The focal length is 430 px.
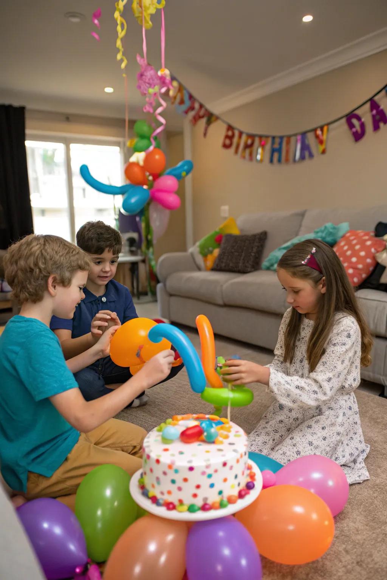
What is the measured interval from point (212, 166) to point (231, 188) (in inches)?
19.0

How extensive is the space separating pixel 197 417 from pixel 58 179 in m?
5.04

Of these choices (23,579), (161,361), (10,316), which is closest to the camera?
(23,579)

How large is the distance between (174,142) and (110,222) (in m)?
1.43

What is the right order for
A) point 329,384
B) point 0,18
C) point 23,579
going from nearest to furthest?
point 23,579, point 329,384, point 0,18

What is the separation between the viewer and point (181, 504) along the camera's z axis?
93 centimetres

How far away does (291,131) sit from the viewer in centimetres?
422

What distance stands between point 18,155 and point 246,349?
11.8 ft

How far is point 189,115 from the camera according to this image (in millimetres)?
5457

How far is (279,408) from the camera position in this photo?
1657mm

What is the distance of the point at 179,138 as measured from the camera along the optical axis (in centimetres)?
594

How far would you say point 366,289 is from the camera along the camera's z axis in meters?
2.49

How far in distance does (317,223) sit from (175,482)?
9.10 feet

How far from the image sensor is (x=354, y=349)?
144 centimetres

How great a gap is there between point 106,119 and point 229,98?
1745mm

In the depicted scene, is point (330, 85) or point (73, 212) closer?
point (330, 85)

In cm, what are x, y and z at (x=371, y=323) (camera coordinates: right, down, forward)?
(94, 18, 228)

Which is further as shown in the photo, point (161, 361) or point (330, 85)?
point (330, 85)

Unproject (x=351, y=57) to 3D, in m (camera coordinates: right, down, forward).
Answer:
(1.31, -1.93, 3.59)

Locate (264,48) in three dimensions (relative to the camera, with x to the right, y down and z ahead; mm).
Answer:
(589, -2011, 3588)

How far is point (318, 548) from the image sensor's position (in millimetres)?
992

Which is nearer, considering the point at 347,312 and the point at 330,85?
the point at 347,312

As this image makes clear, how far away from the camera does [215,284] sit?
335cm
